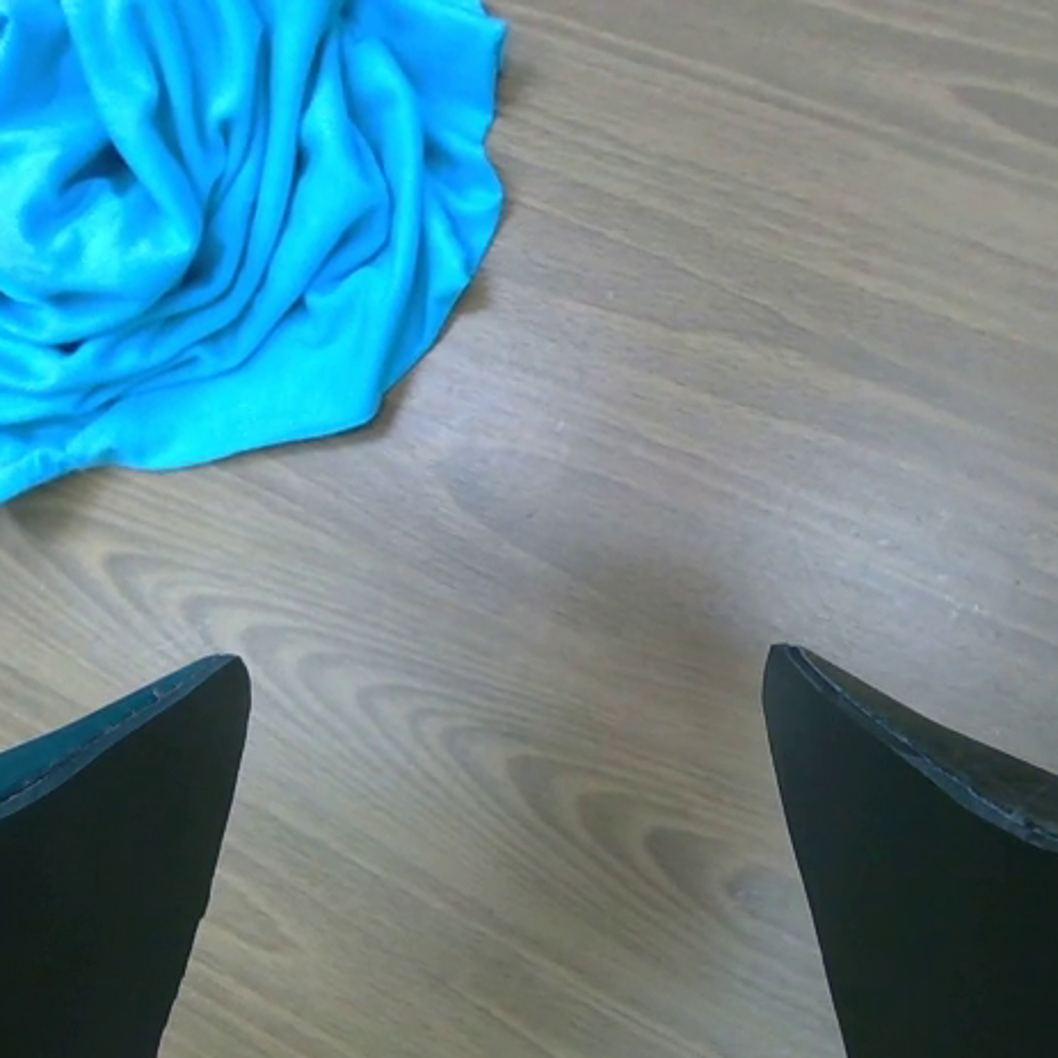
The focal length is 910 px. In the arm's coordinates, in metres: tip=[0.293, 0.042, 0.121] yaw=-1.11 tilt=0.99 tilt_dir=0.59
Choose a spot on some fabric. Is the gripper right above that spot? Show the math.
Fabric: at (142, 234)
Going straight down, the gripper lands at: (585, 664)
Offset right in the picture ≈ -0.105 m
Offset up in the picture ≈ 0.109 m
Picture right, in the arm's axes = (cos(yaw), sin(yaw)) = (cos(-1.11), sin(-1.11)) = (0.445, -0.896)
Picture up, in the arm's axes = (-sin(yaw), cos(yaw)) = (0.896, 0.445)
Move = offset right * picture right + offset up * picture up = -0.105 * (0.445, -0.896) + 0.109 * (0.896, 0.445) = (0.051, 0.143) m
Goal = tip + move = (0.293, 0.042) + (0.051, 0.143) = (0.344, 0.185) m
Length of the move = sqrt(0.051^2 + 0.143^2) = 0.152 m
Lined up (within 0.02 m)? 0.152 >= 0.02, so no
